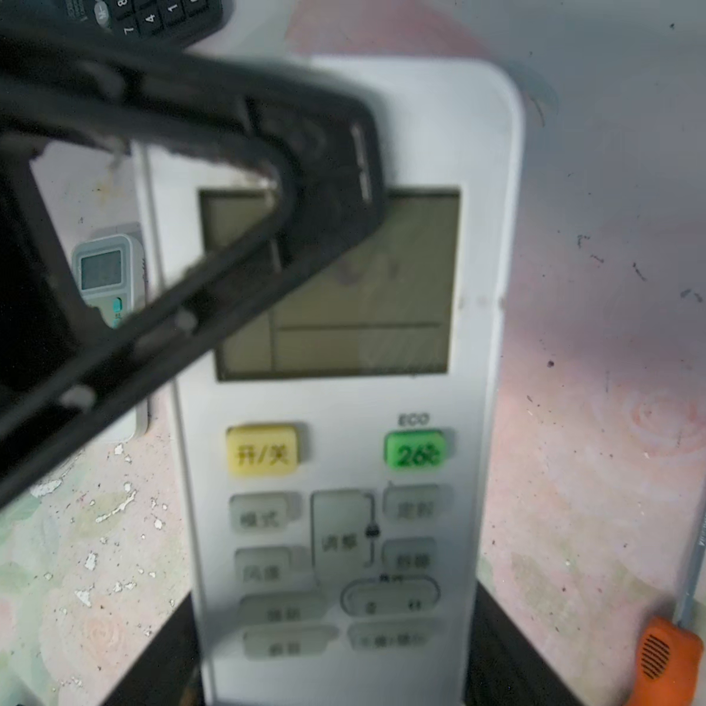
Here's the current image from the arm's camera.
[request] Which direction, right or left, gets the white remote control near (334, 413) over to the orange-handled screwdriver near (668, 660)?
[reply] right
[request] If the gripper has to get closer to the white remote control near (334, 413), which way should it move vertically in the image, down or up?
[reply] up
[request] In image coordinates, must the orange-handled screwdriver near (668, 660) move up or down to reach the white remote control near (334, 413)?
[reply] up
